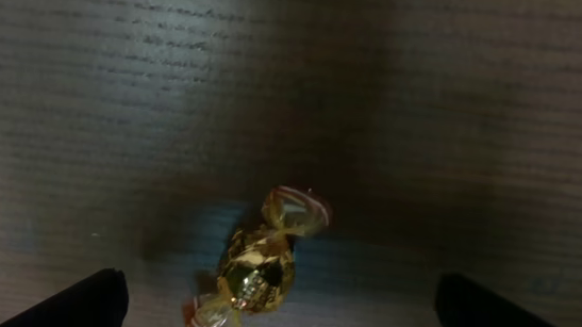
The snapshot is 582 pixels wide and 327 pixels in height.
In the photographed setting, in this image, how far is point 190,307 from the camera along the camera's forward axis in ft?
0.347

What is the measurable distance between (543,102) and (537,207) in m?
0.030

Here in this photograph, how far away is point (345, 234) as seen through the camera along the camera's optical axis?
0.103 m

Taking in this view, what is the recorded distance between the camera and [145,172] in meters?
0.097

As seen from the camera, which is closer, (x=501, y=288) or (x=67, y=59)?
(x=67, y=59)

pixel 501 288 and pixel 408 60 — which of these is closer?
pixel 408 60

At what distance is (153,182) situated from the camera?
9.8 centimetres

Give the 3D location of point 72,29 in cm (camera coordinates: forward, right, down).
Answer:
(8.6, -5.5, -3.4)

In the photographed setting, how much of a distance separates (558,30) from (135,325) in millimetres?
148

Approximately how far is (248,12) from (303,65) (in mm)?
18

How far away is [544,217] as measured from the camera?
10.1 cm

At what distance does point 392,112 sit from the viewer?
9.2cm

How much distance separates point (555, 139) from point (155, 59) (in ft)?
0.352

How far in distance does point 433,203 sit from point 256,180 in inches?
2.00

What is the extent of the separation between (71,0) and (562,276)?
0.157 metres

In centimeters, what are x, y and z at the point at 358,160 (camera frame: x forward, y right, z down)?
(9.6, 1.8, -0.1)

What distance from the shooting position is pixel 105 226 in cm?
10.3

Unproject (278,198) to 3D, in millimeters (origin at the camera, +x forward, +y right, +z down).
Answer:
(96, -4, 10)

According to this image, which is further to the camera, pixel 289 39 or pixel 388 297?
pixel 388 297

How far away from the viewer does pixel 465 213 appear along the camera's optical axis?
10.1cm

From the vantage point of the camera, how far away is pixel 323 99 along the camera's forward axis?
0.091 meters
